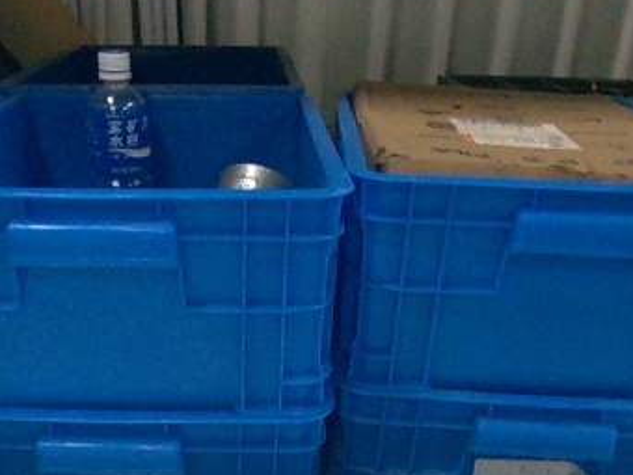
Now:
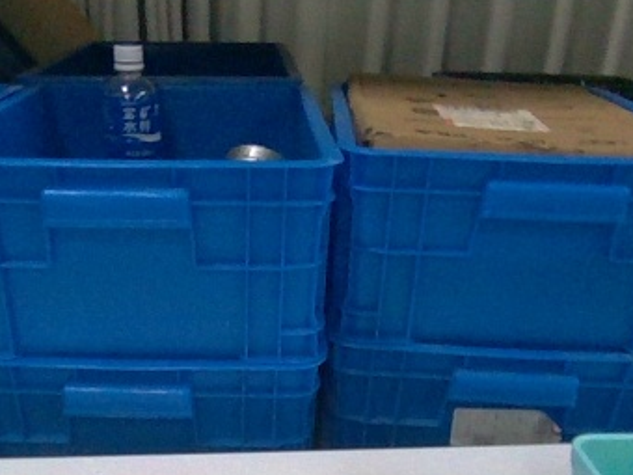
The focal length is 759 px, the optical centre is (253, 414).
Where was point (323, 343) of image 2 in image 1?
[329, 391]
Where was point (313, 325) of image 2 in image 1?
[319, 372]
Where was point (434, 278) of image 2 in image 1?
[455, 318]
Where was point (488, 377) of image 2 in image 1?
[515, 427]
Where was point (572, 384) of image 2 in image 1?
[609, 436]
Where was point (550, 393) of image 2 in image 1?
[584, 446]
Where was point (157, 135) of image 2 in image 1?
[146, 149]
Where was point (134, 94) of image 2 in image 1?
[121, 105]
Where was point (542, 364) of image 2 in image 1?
[576, 412]
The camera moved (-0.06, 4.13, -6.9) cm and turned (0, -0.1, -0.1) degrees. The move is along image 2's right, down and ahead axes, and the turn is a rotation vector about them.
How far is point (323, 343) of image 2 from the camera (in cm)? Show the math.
Match in image 1: (329, 391)
Lens distortion: small
Corrected for the turn = (329, 391) rotated by (0, 0.1, 0.1) degrees = (330, 391)
Disparity in y = 391 - 343 = 48 px
Pixels from centre = 391 - 414 = -23 px
Depth = (focal length * move down - pixels from centre * move ahead) / disparity = (759 * 4.13 - (-23) * (-6.9)) / 48 = (3134.67 - 158.7) / 48 = 2975.97 / 48 = 62.0 cm
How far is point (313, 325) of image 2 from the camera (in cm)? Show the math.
Match in image 1: (319, 372)
Lens distortion: small
Corrected for the turn = (319, 372) rotated by (0, 0.1, 0.1) degrees = (320, 372)
Disparity in y = 372 - 325 = 47 px
Pixels from centre = 372 - 414 = -42 px
Depth = (focal length * move down - pixels from centre * move ahead) / disparity = (759 * 4.13 - (-42) * (-6.9)) / 47 = (3134.67 - 289.8) / 47 = 2844.87 / 47 = 60.5 cm
